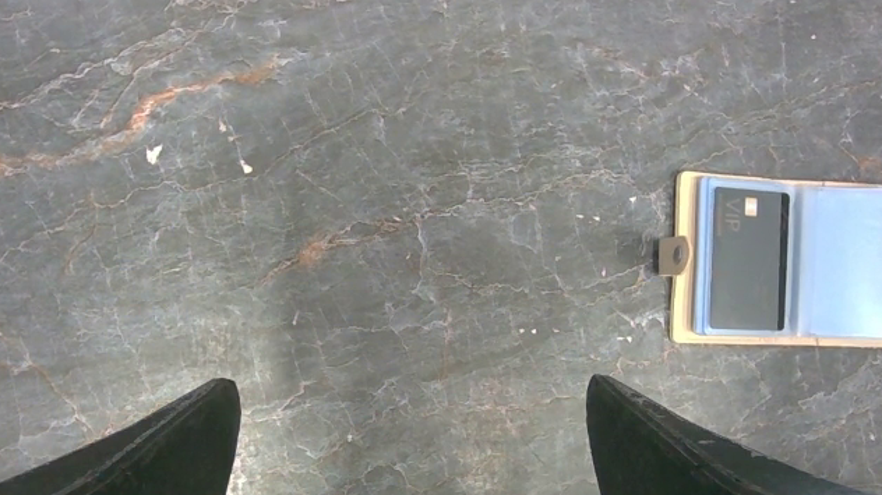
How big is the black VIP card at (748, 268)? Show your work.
Physical size ≈ 8.5 cm
Endpoints: (746, 330), (751, 190)
Apparent size = √((751 − 746)² + (330 − 190)²) = 140 px
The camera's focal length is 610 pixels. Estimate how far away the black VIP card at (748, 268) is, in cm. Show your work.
Distance = focal length × physical size / apparent size = 610 × 8.5 / 140 = 37.0 cm
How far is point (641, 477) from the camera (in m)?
0.112
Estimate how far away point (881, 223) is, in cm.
37.3
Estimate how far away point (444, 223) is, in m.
0.343
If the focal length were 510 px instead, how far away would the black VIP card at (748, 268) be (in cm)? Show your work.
Distance = focal length × physical size / apparent size = 510 × 8.5 / 140 = 31.0 cm
